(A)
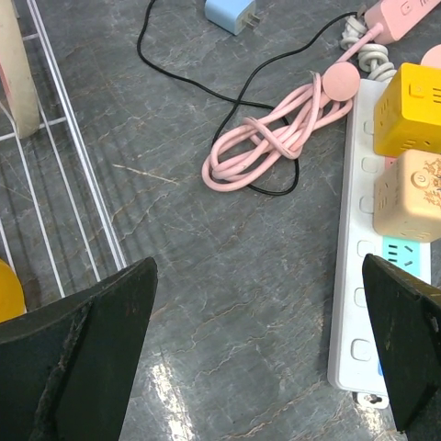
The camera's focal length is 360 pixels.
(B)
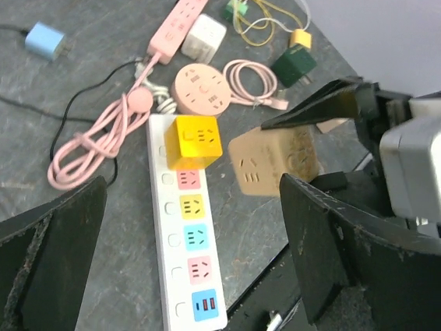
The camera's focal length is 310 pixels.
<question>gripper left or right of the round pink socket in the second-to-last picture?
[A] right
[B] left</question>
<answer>[B]</answer>
